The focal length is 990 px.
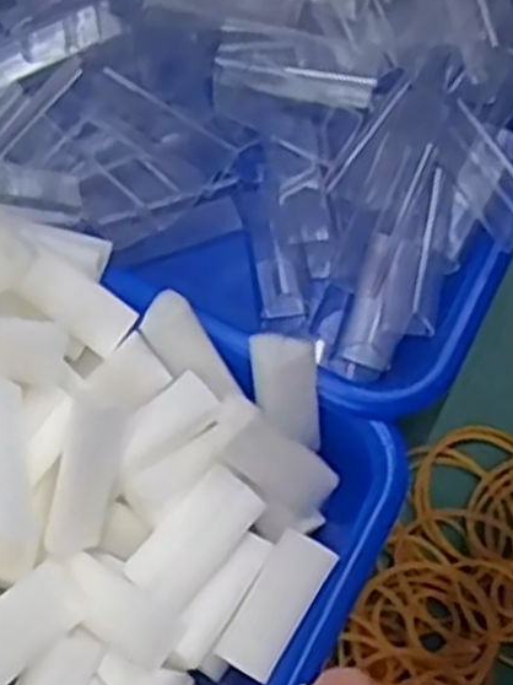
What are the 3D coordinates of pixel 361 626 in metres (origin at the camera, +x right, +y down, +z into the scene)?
(0.033, 0.089, 0.309)

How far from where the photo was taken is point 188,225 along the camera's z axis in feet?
1.214

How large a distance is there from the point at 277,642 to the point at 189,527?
44mm

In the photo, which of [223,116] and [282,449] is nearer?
[282,449]

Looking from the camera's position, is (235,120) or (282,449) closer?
(282,449)

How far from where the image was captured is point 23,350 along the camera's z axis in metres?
0.283

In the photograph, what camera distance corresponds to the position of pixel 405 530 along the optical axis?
33.3 cm

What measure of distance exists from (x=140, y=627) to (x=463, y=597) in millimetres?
110

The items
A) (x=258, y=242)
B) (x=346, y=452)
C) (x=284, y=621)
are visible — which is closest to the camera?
(x=284, y=621)

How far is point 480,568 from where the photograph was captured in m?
0.328

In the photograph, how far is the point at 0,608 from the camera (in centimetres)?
27.6

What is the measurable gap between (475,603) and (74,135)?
0.210m

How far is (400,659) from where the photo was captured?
30.7 cm

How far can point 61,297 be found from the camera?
0.305 metres

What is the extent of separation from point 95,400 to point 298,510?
0.257ft

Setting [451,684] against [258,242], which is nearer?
[451,684]

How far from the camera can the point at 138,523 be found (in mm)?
303

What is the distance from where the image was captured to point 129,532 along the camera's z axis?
30.3 centimetres

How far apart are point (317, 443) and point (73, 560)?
3.65 inches

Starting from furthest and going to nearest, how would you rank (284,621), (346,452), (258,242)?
(258,242)
(346,452)
(284,621)

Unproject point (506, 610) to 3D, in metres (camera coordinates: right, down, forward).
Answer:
(0.080, 0.088, 0.327)

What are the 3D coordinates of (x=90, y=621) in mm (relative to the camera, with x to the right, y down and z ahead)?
(-49, 82, 281)

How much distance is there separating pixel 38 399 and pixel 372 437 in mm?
110
